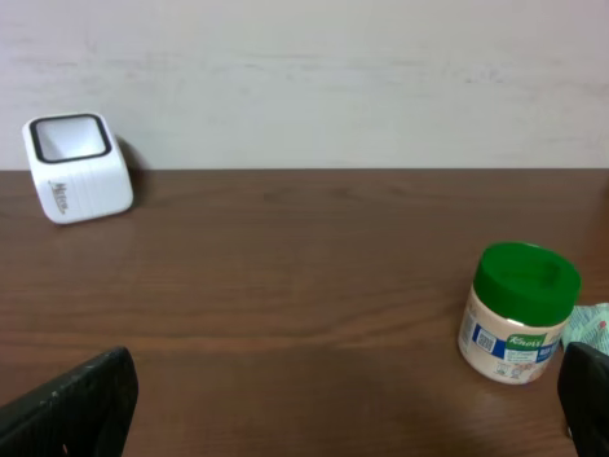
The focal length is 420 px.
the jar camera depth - 10 inches.
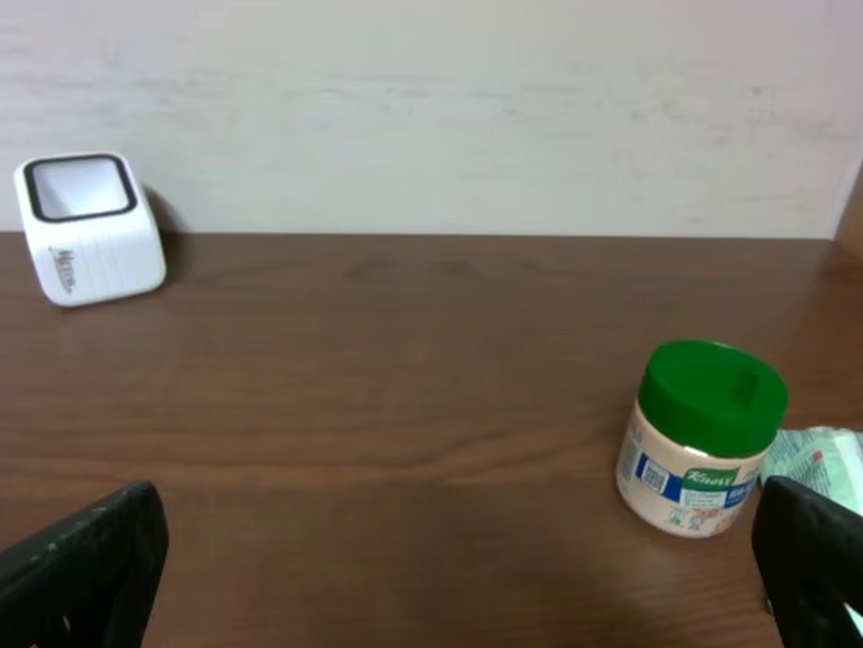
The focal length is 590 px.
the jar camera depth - 10 inches.
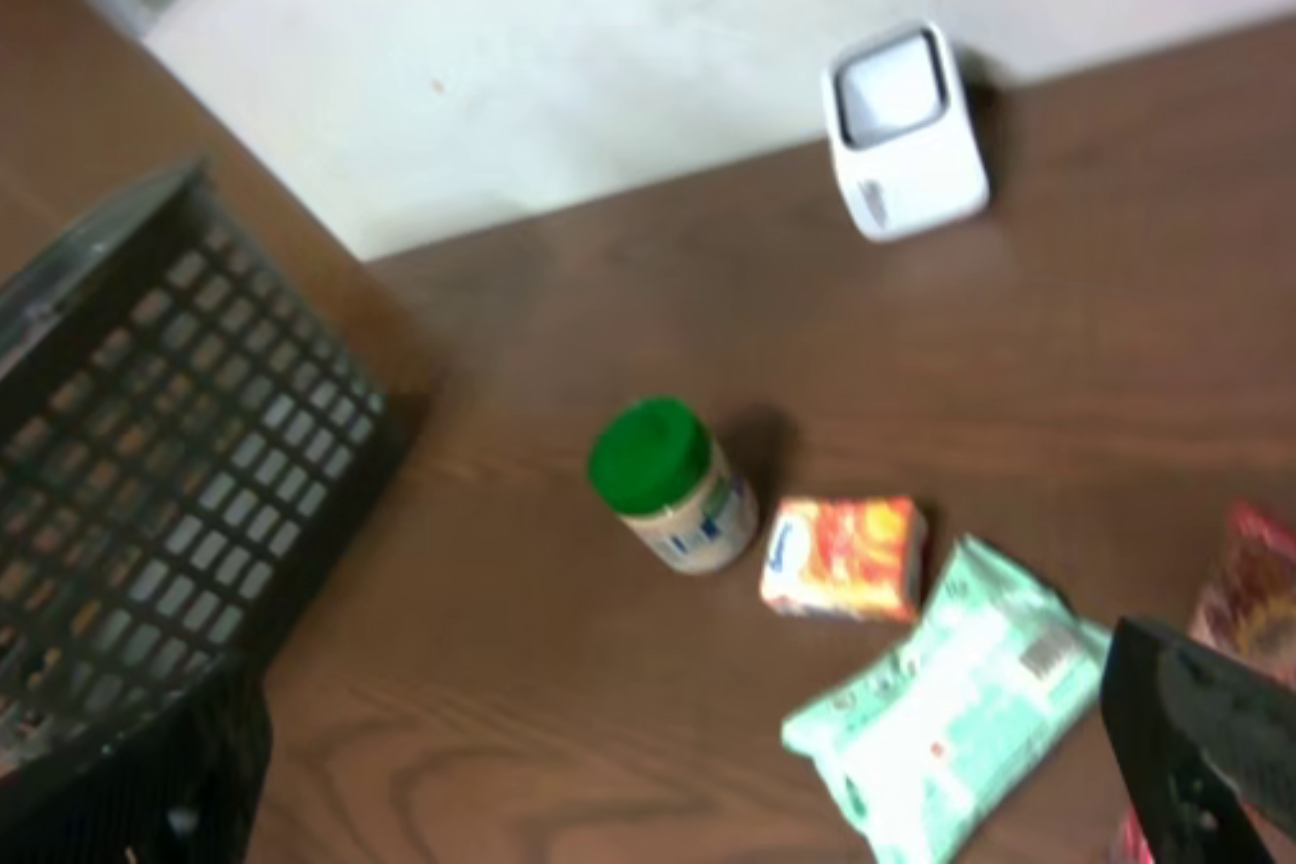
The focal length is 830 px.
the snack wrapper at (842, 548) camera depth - 16 inches.
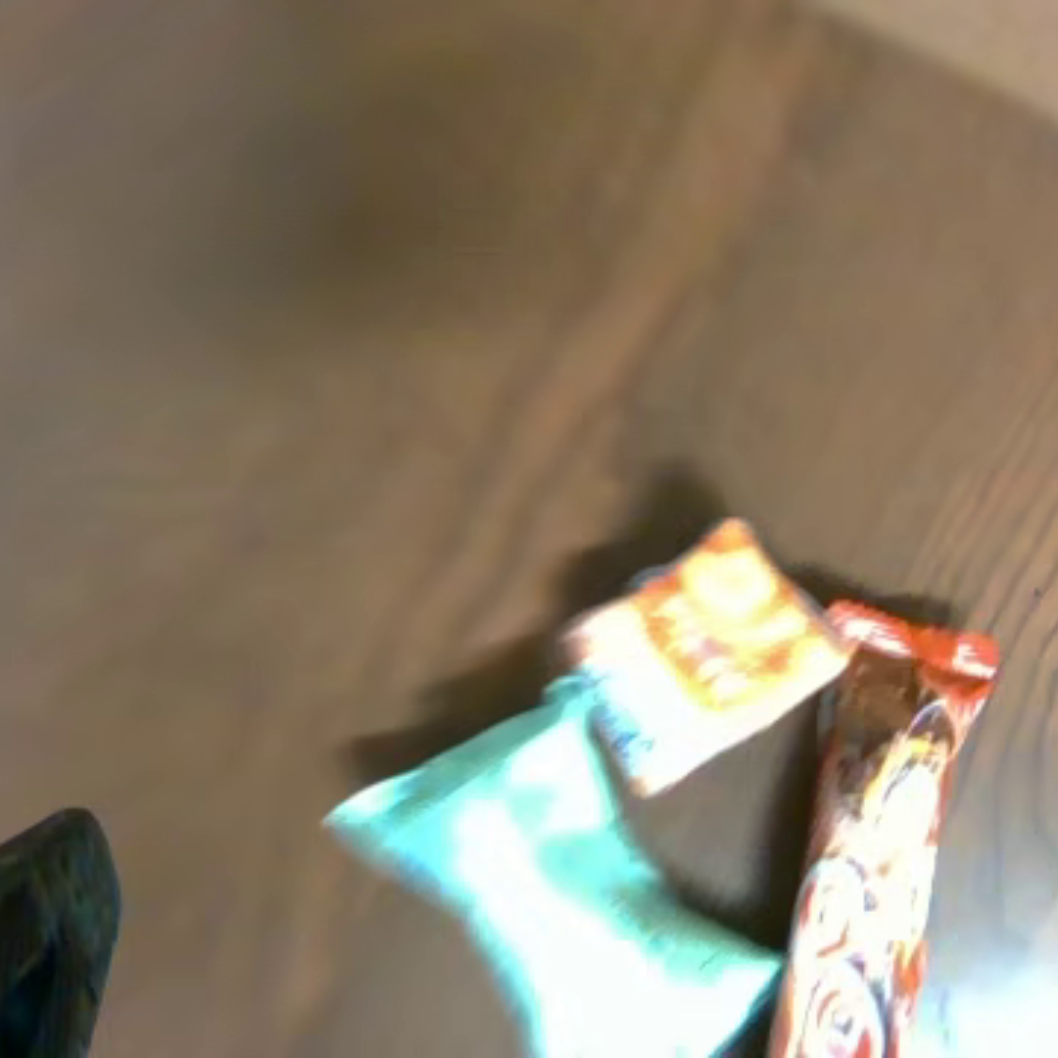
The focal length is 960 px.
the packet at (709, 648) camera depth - 11 inches.
